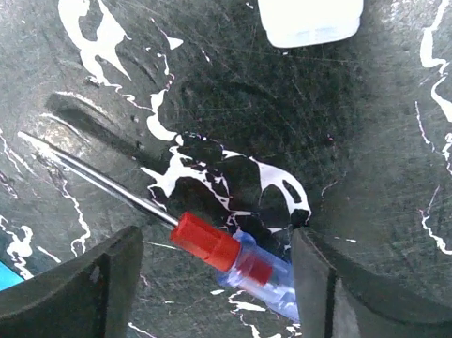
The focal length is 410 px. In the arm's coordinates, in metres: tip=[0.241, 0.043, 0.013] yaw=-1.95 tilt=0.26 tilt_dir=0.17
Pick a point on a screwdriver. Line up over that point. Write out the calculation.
Screwdriver: pixel (234, 253)
Where the gripper would land: (213, 234)
Error right in the picture ~ 0.009 m
Error up in the picture ~ 0.001 m
Picture right, in the arm's axes = (cos(yaw), sin(yaw)) = (cos(-1.95), sin(-1.95)) = (-0.370, -0.929)
Picture up, in the arm's axes = (-sin(yaw), cos(yaw)) = (0.929, -0.370)
Move = error right * picture right + error up * picture up = 0.009 * (-0.370, -0.929) + 0.001 * (0.929, -0.370) = (-0.002, -0.009) m
New position = tip + move = (0.241, 0.043) + (-0.002, -0.009) = (0.239, 0.034) m
Length of the move = sqrt((-0.002)**2 + (-0.009)**2) = 0.009 m
Lined up before the move (within 0.02 m)? 0.009 < 0.02, so yes
